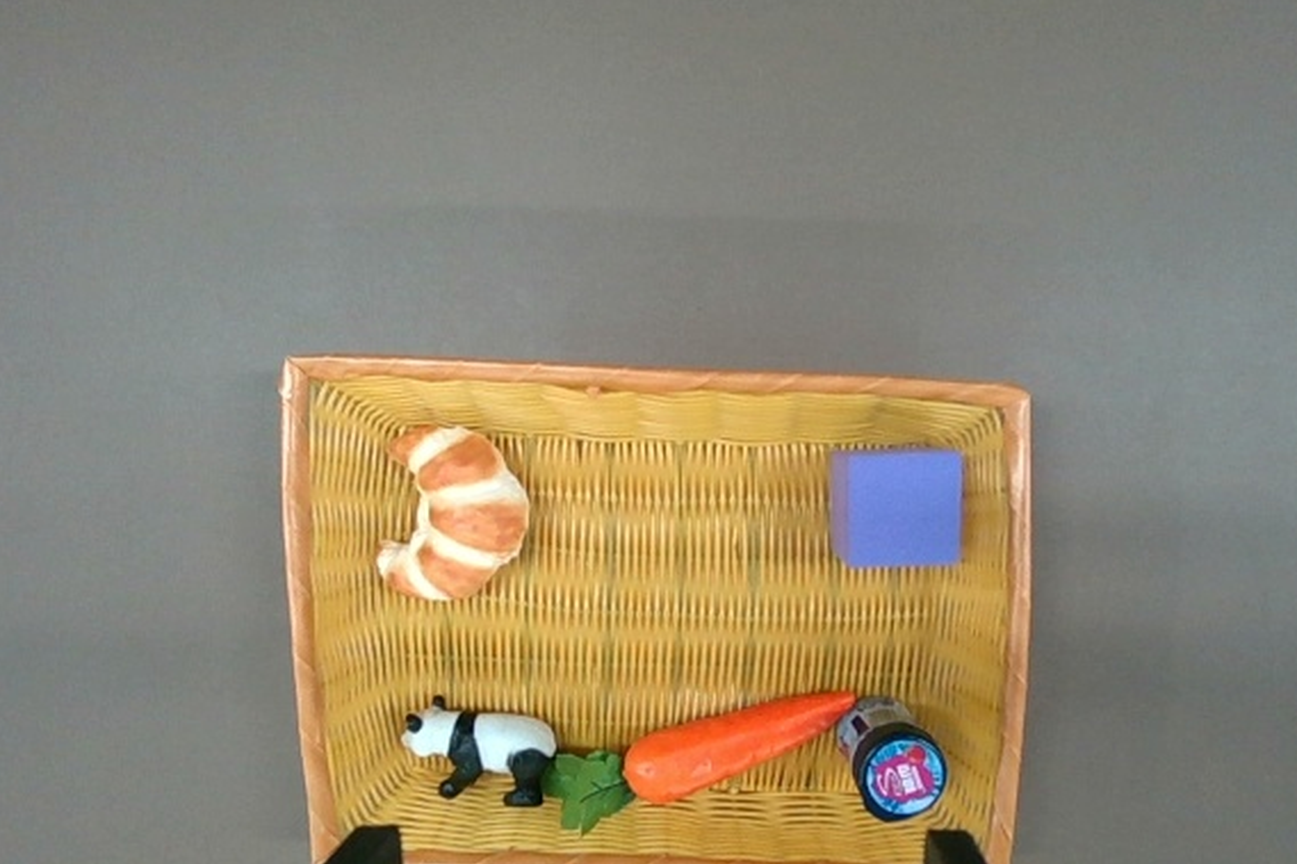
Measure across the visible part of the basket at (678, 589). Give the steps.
Real size: about 39.8 cm
Edge pixels: (291, 609), (1027, 636)
Size in pixels = sqrt((1027 - 291)^2 + (636 - 609)^2) = 736 px
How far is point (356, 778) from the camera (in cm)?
50.8
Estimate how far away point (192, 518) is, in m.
0.53
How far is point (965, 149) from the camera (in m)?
0.51
